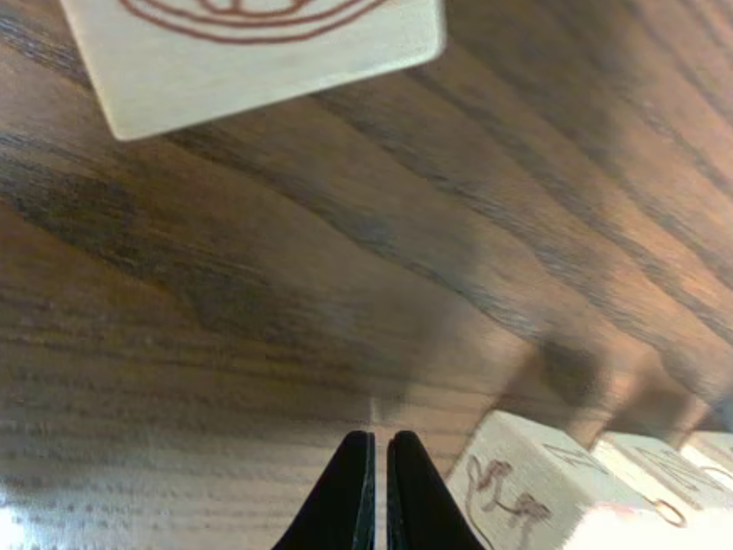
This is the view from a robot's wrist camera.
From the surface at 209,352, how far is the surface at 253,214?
23 mm
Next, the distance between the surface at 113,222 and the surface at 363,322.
44 mm
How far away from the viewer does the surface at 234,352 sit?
87 mm
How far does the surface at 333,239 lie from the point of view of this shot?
88 mm
